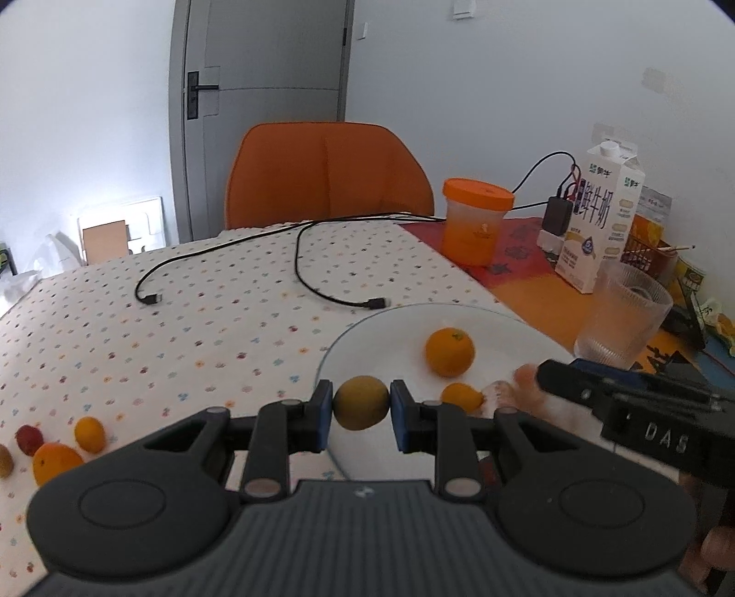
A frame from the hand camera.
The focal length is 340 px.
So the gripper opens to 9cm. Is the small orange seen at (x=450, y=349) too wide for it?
no
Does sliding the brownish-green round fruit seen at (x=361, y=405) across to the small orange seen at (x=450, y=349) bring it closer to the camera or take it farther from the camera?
farther
